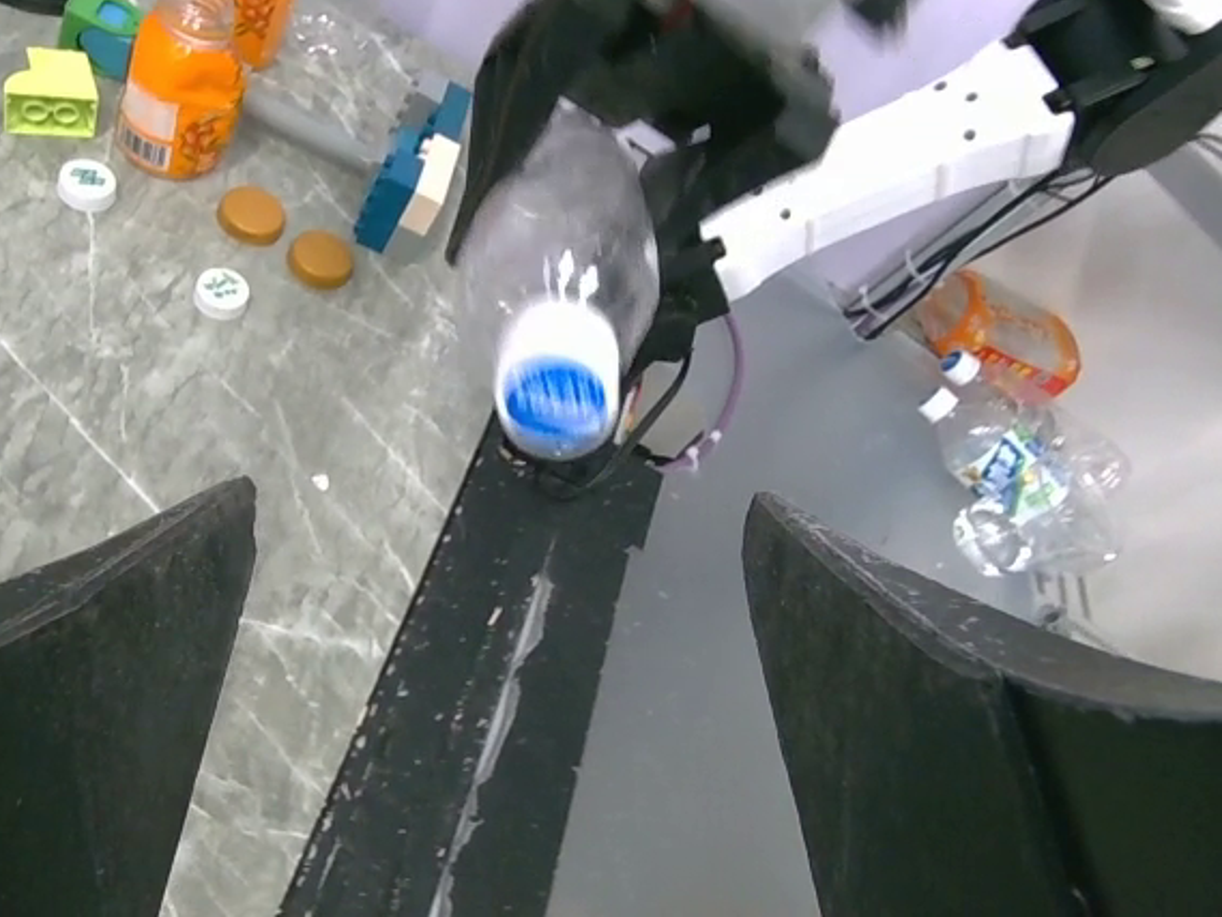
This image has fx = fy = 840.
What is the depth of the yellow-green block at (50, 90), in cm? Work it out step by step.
Physical size ~ 5.0 cm
Edges: (50, 48), (50, 136)
Apparent size = 136 - 48 = 88 px
Depth = focal length * physical size / apparent size = 840 * 5.0 / 88 = 47.7 cm
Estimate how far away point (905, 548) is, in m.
0.670
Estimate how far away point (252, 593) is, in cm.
41.4
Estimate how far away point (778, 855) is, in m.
0.475
